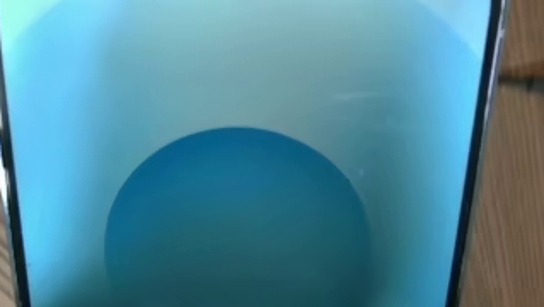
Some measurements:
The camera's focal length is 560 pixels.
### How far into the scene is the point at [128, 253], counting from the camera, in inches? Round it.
Around 3 inches.

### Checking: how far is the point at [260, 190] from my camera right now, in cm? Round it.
Depth: 8 centimetres.

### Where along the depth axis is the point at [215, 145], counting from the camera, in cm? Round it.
Depth: 8 centimetres.

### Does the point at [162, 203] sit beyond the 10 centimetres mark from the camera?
No.

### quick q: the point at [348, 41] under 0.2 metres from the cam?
Yes.

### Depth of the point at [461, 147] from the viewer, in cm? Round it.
The point at [461, 147] sits about 8 centimetres away.

